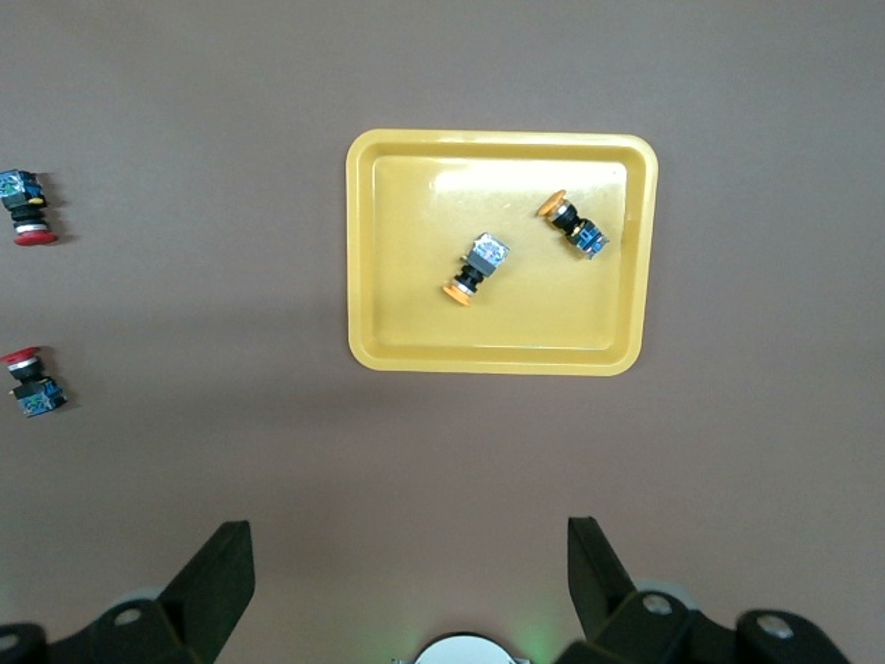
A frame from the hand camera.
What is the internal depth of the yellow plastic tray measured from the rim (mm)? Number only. 25
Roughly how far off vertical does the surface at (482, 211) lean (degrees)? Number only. 90
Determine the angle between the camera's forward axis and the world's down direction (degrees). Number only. 12
